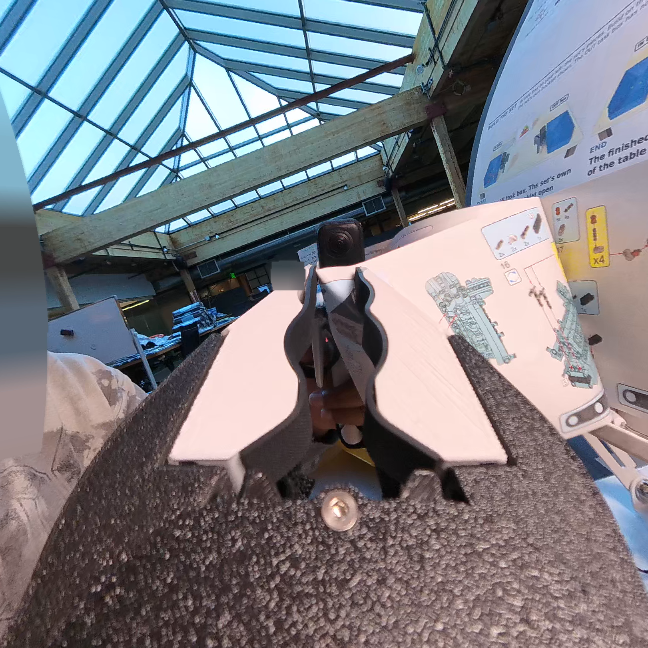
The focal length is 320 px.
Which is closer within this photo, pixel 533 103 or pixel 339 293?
pixel 339 293

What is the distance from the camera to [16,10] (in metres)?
4.003

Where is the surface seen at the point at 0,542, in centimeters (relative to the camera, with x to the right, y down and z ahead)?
(-26.0, 17.5, 28.7)

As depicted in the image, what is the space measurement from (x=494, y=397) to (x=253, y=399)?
0.057 m

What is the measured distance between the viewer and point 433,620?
0.141 ft

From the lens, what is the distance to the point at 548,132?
22.3cm

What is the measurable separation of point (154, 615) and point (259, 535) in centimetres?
1.5

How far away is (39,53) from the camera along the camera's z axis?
177.43 inches

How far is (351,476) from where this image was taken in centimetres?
47.2

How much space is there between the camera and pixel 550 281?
161 mm

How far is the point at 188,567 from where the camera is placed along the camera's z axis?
0.160 feet

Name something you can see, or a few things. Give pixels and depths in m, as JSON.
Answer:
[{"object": "folded glossy page", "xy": [474, 294], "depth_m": 0.154}]

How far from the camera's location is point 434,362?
0.085 meters

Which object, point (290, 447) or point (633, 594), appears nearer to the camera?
point (633, 594)

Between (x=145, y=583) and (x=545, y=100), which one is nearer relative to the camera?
(x=145, y=583)

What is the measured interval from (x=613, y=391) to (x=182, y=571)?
0.208m

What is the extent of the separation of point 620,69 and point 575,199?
0.255 ft

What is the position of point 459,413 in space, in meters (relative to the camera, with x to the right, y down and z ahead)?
(0.031, 0.020, 0.072)
